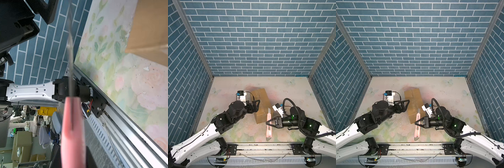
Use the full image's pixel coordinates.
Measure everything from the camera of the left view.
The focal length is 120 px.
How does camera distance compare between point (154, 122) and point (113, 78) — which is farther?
point (113, 78)

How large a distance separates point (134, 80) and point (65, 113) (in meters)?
0.30

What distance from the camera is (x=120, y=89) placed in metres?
0.37

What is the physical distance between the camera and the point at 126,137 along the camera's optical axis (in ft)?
1.09

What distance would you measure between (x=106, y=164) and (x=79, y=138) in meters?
0.37

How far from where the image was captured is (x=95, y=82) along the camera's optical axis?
0.47m

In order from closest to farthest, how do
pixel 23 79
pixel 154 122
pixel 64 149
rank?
pixel 64 149 → pixel 154 122 → pixel 23 79

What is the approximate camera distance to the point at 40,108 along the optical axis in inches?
30.03

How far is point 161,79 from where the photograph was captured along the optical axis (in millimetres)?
275

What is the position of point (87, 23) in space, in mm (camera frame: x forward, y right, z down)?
(602, 14, -283)

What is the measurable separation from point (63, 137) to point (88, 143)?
0.44m

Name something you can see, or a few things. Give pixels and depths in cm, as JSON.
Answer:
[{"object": "pink utility knife", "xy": [73, 139], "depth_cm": 6.4}]

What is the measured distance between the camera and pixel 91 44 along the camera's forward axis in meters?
0.54

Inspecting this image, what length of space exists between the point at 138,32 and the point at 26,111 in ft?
4.11

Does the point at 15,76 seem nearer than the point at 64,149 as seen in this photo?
No

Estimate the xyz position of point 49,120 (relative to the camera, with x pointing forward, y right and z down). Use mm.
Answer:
(881, -262, 266)

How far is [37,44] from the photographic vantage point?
61.0 centimetres

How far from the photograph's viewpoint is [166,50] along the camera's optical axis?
0.11m
